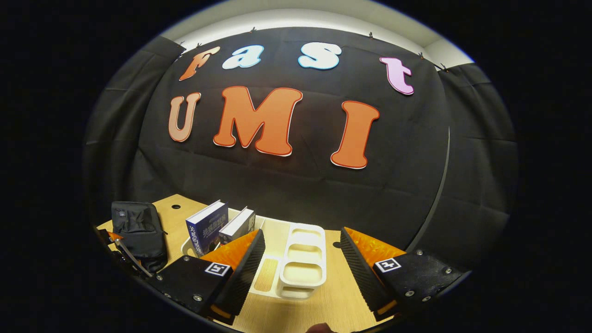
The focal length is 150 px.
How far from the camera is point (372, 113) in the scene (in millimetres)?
526

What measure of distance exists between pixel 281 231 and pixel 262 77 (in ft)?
2.305

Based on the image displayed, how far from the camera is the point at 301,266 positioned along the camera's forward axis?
263 mm

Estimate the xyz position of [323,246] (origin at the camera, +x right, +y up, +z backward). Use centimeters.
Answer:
(6.3, -21.0, -31.9)

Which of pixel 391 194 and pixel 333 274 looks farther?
pixel 391 194

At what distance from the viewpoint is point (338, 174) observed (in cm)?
60.6

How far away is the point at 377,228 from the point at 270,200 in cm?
59.1

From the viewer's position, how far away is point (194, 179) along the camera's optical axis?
687 mm

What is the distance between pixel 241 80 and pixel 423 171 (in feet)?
3.432

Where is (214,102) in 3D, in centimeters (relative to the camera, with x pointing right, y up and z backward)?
(-39.7, 37.2, -56.4)

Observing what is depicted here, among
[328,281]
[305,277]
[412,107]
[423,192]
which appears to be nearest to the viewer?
[305,277]

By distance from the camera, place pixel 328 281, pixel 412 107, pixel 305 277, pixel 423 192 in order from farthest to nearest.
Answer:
1. pixel 423 192
2. pixel 412 107
3. pixel 328 281
4. pixel 305 277

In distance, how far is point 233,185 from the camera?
66.9cm

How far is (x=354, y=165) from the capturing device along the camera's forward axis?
0.590m

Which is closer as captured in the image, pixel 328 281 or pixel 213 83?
pixel 328 281

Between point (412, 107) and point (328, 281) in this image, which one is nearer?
point (328, 281)

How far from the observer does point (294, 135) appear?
0.576 m

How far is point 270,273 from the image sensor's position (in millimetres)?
357

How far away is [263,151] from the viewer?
60.2cm

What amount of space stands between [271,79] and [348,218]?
0.815 metres

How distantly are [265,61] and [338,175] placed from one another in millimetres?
703

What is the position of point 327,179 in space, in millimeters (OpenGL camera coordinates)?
(126, -42, -617)

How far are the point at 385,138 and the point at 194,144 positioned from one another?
92.7 cm
